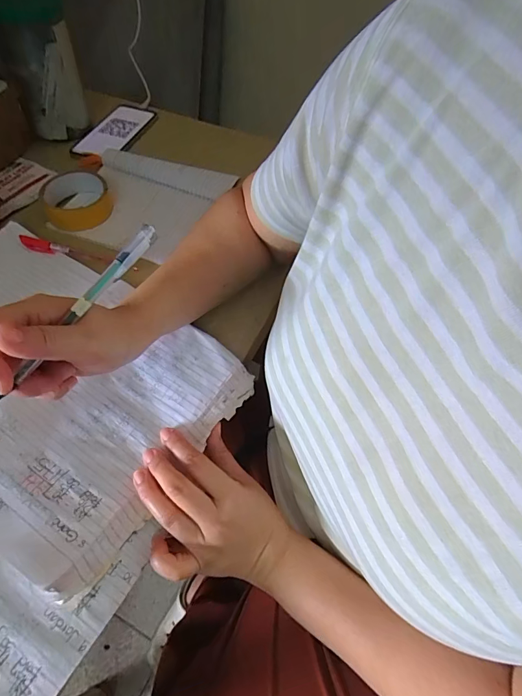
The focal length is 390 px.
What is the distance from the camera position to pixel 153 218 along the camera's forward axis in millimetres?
502

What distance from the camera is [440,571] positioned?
207mm

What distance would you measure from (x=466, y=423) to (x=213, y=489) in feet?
0.62

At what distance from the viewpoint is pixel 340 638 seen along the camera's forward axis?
0.30 m

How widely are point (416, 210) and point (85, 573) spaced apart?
1.047 feet

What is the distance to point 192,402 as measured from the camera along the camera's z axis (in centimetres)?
35.3

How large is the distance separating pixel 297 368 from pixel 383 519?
0.367ft

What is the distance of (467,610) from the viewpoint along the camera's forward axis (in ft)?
0.66

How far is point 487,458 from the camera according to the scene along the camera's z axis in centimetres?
19.3

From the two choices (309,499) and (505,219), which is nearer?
(505,219)

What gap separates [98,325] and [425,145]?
0.23 metres

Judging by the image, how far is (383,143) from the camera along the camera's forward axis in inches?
8.78

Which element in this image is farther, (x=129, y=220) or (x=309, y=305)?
(x=129, y=220)

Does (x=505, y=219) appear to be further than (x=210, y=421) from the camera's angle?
No

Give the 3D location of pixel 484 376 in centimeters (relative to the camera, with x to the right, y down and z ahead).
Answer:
(10.5, 1.4, 19.3)

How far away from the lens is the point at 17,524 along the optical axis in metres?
0.27

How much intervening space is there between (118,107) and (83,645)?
73.5 centimetres

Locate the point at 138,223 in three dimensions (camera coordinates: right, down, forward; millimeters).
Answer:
(-161, -161, 496)

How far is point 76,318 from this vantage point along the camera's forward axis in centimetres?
25.9

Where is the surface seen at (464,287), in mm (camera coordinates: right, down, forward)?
(99, -29, 199)

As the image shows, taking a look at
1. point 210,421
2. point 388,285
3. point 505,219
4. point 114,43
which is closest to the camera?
point 505,219

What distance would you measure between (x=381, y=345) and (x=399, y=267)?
4.5cm

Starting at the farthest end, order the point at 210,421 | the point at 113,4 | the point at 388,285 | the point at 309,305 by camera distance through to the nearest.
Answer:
1. the point at 113,4
2. the point at 210,421
3. the point at 309,305
4. the point at 388,285
